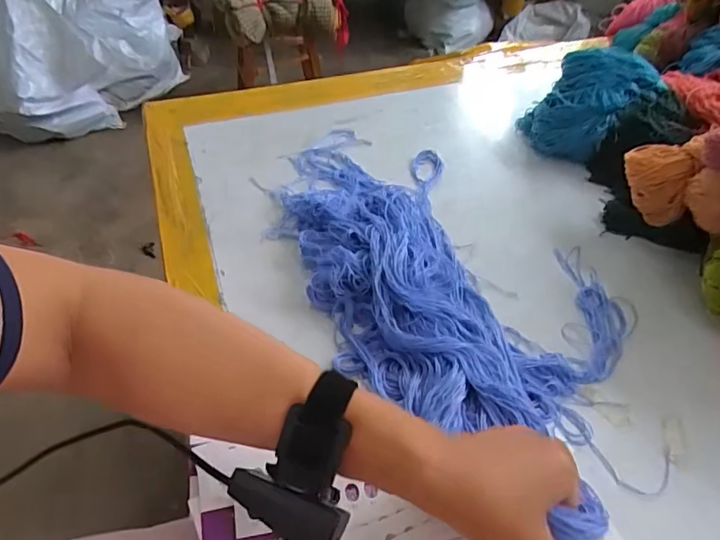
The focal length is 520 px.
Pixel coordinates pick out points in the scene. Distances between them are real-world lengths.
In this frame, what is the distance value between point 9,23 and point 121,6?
0.43 meters

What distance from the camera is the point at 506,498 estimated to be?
0.27 meters

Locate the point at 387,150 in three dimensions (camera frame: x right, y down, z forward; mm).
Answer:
(35, -153, 670)

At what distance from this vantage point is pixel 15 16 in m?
1.59

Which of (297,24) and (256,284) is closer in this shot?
(256,284)

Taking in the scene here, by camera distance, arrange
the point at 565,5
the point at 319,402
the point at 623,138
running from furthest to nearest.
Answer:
the point at 565,5 > the point at 623,138 > the point at 319,402

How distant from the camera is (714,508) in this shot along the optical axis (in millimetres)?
366

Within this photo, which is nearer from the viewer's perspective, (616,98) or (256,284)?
(256,284)

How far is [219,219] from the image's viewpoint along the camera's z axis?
58.7cm

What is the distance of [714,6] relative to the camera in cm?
76.2

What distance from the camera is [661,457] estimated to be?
39.3 centimetres

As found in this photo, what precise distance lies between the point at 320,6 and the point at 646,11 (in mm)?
1074

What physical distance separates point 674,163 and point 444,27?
6.703ft

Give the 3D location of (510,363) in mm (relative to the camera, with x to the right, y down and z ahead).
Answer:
(122, 76, 422)

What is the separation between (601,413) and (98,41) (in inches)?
69.05

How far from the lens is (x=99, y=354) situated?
28.0 centimetres

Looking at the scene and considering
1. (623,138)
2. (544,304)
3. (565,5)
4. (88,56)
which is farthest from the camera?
(565,5)

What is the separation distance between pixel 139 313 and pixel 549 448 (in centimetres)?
25.6

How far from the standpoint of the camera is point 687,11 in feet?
2.69

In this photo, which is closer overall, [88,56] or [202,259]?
[202,259]

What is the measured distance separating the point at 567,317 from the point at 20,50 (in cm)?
186.4

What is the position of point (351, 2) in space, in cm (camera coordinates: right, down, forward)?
(-3.7, -117.0, 230.0)

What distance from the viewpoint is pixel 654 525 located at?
0.36 meters
